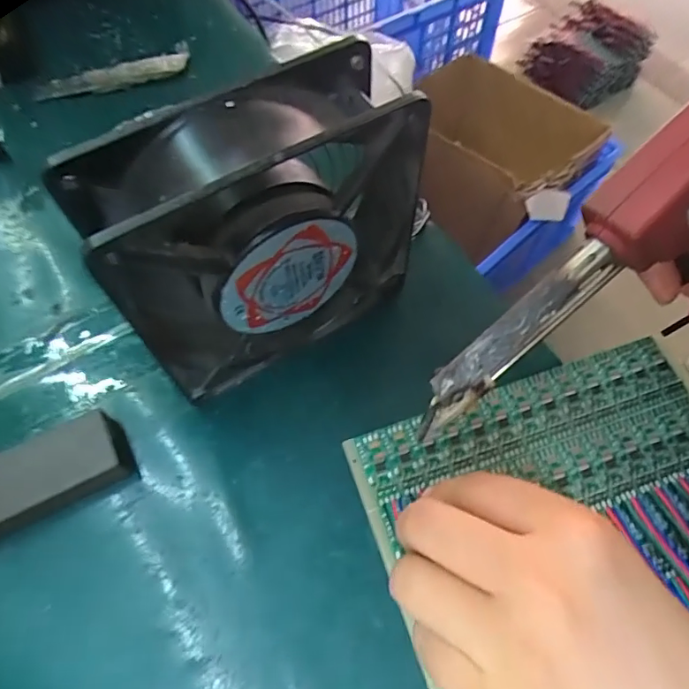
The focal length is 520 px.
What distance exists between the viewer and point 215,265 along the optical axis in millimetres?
178

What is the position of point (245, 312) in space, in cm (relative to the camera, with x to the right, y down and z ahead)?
(-3.9, -1.3, 20.6)

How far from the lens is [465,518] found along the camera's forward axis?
6.75 inches

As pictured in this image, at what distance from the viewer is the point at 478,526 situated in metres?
0.168

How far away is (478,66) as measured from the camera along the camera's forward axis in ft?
3.677

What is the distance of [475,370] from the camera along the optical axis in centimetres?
19.9

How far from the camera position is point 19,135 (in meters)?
0.333

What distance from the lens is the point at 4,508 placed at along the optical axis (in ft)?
0.694

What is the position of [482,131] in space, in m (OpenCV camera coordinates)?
(0.319, -0.492, 1.211)

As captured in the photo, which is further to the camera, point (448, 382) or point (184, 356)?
point (184, 356)

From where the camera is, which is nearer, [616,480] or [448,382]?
[448,382]

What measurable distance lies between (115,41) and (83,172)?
0.275 m

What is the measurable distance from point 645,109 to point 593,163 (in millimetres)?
731

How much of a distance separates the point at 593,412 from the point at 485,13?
3.783 ft

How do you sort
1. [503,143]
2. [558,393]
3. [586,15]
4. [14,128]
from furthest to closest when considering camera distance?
1. [586,15]
2. [503,143]
3. [14,128]
4. [558,393]

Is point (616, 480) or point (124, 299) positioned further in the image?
point (616, 480)

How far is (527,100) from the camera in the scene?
4.060 feet

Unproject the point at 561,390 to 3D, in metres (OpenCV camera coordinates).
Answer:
(0.103, 0.022, 0.248)

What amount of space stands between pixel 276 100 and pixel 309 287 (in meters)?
0.073

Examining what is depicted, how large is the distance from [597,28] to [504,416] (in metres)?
1.546

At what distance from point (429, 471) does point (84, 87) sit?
32.6 cm

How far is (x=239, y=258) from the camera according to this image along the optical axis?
0.181m

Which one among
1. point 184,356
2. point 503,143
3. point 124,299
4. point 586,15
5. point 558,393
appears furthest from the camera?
point 586,15
